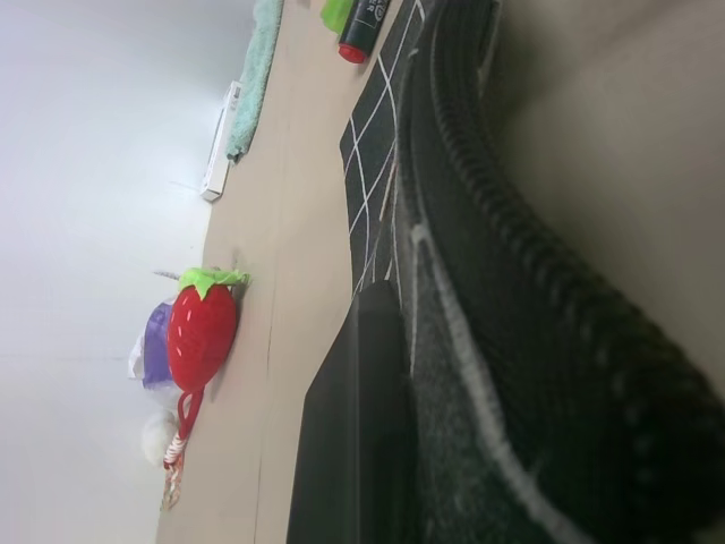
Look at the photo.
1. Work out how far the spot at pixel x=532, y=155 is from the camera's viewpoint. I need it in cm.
10.8 cm
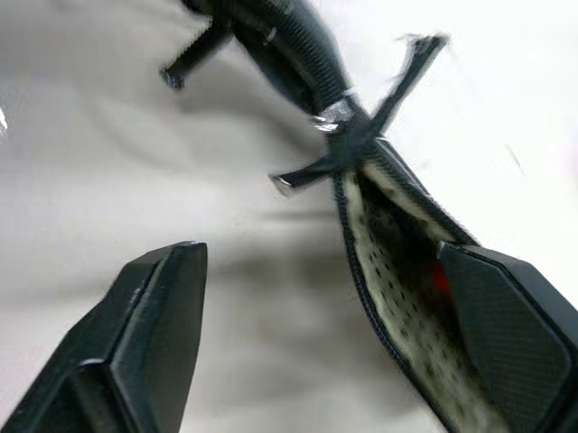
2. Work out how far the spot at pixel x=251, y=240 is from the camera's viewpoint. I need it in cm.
18.4 cm
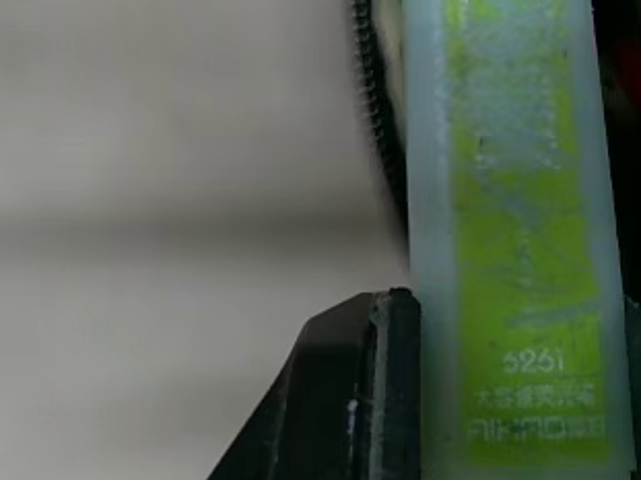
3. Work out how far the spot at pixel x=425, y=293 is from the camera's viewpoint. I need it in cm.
9.1 cm
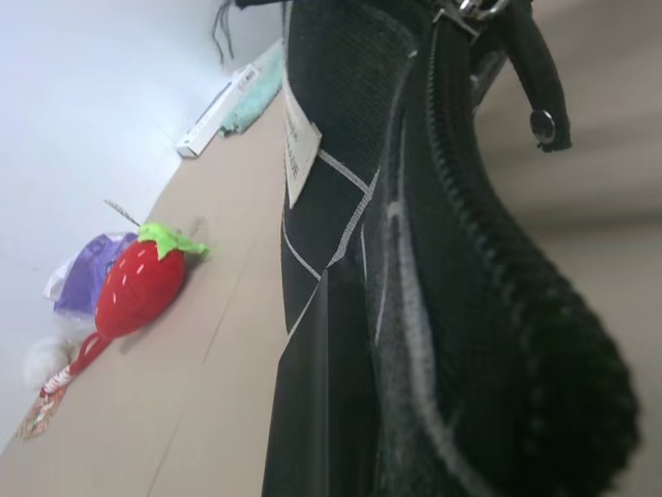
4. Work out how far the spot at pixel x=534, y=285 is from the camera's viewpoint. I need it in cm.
6.4 cm
